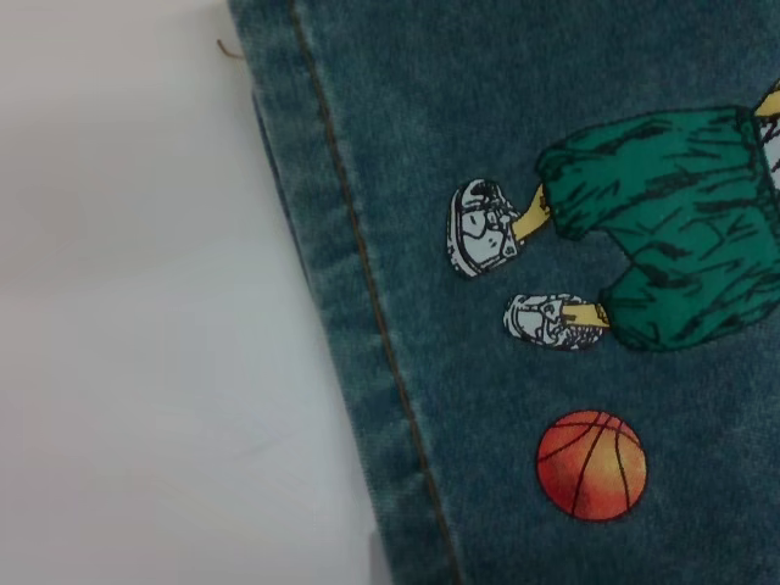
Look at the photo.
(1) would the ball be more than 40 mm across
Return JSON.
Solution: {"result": false}
